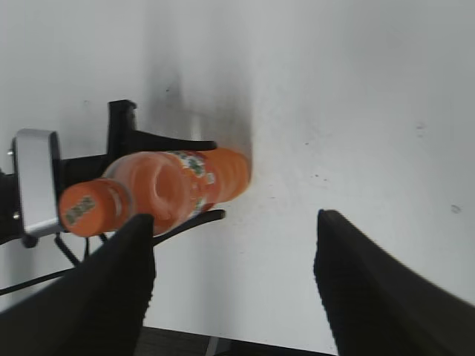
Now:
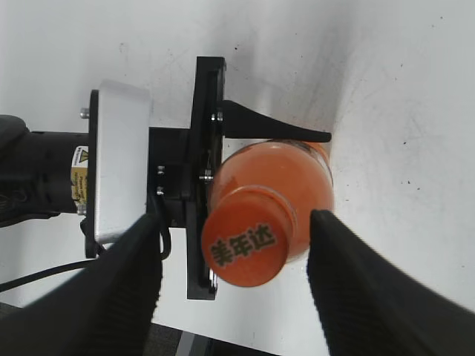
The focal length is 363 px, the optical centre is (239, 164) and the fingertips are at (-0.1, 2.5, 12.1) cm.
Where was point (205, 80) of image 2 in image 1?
[118, 117]
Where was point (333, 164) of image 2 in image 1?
[256, 169]
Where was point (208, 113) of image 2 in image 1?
[120, 140]
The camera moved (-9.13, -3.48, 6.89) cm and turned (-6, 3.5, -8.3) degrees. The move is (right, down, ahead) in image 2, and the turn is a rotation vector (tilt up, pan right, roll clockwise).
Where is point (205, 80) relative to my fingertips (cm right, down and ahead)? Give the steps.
Match in image 1: (118, 117)
Lens distortion: small
With the camera's turn undone = (118, 117) rotated by (6, -3.5, 8.3) degrees = (101, 57)
Shift in x = 101 - 205 = -104 px
Pixels from centre = 101 - 239 = -138 px
Depth = (focal length · move right - pixels from centre · move ahead) / shift = (363 · (-9.13) - (-138) · 6.89) / (-104) = (-3314.19 - (-950.82)) / (-104) = -2363.37 / (-104) = 22.7 cm
Right of the camera = (x - centre x) · depth / focal length = (205 - 239) · 22.7 / 363 = -2.1 cm
Down from the camera = (y - centre y) · depth / focal length = (80 - 164) · 22.7 / 363 = -5.3 cm
Offset = (right, down, depth) - fingertips = (-2.1, -5.3, 22.7) - (-0.1, 2.5, 12.1) = (-2.0, -7.8, 10.6) cm
Between the fingers? no
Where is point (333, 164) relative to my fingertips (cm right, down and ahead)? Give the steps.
Match in image 1: (256, 169)
Lens distortion: small
With the camera's turn undone = (256, 169) rotated by (6, -3.5, 8.3) degrees = (236, 132)
Shift in x = 236 - 333 = -97 px
Pixels from centre = 236 - 239 = -3 px
Depth = (focal length · move right - pixels from centre · move ahead) / shift = (363 · (-9.13) - (-3) · 6.89) / (-97) = (-3314.19 - (-20.67)) / (-97) = -3293.52 / (-97) = 34.0 cm
Right of the camera = (x - centre x) · depth / focal length = (333 - 239) · 34.0 / 363 = 8.8 cm
Down from the camera = (y - centre y) · depth / focal length = (164 - 164) · 34.0 / 363 = 0.0 cm
Offset = (right, down, depth) - fingertips = (8.8, 0.0, 34.0) - (-0.1, 2.5, 12.1) = (8.9, -2.5, 21.9) cm
Between the fingers? no
